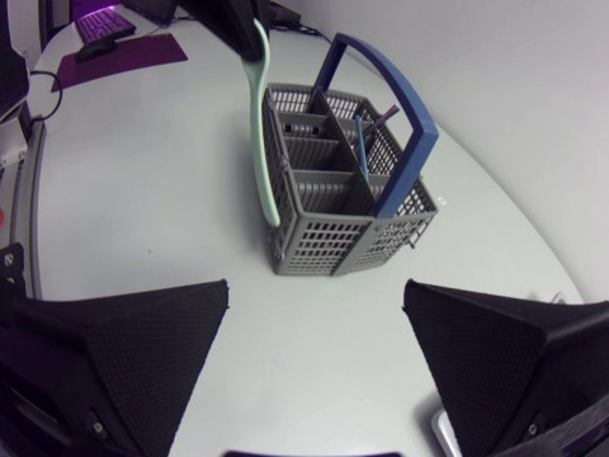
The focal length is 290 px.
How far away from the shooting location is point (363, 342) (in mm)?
295

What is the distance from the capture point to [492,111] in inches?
21.78

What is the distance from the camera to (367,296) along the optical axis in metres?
0.330

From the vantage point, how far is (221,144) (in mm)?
419

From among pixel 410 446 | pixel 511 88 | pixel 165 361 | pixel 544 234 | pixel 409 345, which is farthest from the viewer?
pixel 544 234

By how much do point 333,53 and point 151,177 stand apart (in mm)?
285

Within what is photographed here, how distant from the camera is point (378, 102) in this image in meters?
0.657

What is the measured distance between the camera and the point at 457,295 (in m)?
0.070

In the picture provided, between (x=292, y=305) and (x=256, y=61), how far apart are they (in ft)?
0.783

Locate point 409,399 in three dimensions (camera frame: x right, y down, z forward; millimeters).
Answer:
(112, 190, 263)

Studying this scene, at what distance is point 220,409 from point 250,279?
5.58 inches

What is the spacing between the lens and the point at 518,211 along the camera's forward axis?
557 mm

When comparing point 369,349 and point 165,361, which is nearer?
point 165,361

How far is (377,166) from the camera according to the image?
359 mm

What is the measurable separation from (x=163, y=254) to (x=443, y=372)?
29.8 centimetres

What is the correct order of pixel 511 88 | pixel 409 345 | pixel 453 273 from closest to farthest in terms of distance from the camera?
1. pixel 409 345
2. pixel 453 273
3. pixel 511 88

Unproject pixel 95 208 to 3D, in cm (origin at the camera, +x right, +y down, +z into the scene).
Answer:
(-26.5, -2.1, 29.6)

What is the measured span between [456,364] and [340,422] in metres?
0.231

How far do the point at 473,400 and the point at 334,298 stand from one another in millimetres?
267

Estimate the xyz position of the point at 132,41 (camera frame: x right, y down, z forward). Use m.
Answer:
(-0.504, -0.523, 0.587)

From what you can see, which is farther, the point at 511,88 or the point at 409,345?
the point at 511,88

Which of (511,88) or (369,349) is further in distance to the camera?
(511,88)

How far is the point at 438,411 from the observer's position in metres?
0.234
